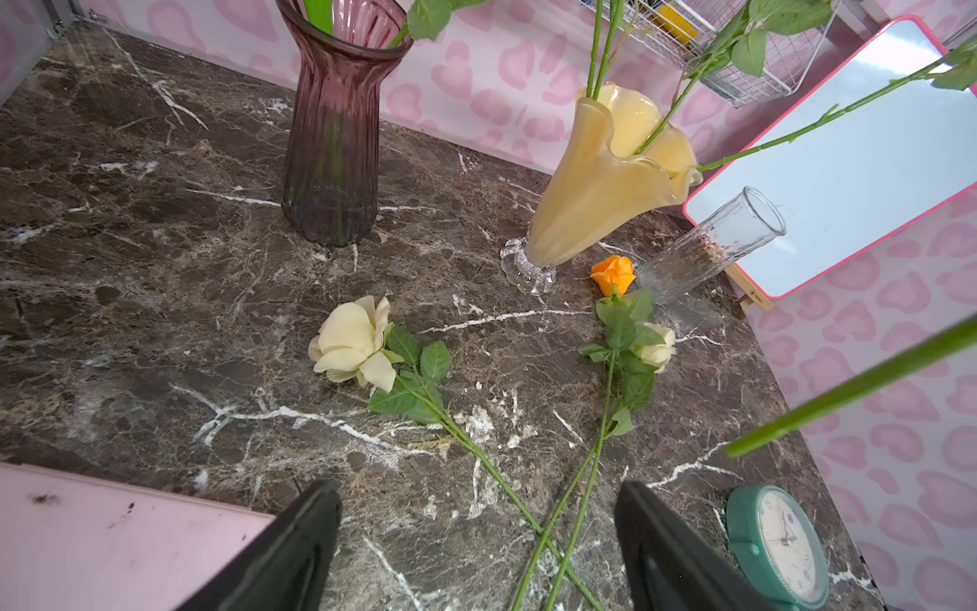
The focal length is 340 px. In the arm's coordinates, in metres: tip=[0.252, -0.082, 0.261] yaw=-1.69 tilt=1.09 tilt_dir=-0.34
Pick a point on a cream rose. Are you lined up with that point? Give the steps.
Cream rose: at (352, 344)
Going straight down, the gripper lands at: (359, 527)
Gap right in the image ≈ -0.037 m
Gap up in the image ≈ 0.130 m
Image right, in the arm's axes = (cos(yaw), sin(yaw)) = (cos(-1.69), sin(-1.69)) = (-0.119, -0.993)
Image up, in the arm's axes = (-sin(yaw), cos(yaw)) = (0.993, -0.119)
Move = gap right * image right + gap up * image up = -0.037 * (-0.119, -0.993) + 0.130 * (0.993, -0.119) = (0.133, 0.021) m
Goal = tip + move = (0.252, -0.082) + (0.133, 0.021) = (0.385, -0.061) m
Length of the move = sqrt(0.133^2 + 0.021^2) = 0.135 m
Lined up (within 0.02 m)? 0.135 >= 0.02, so no
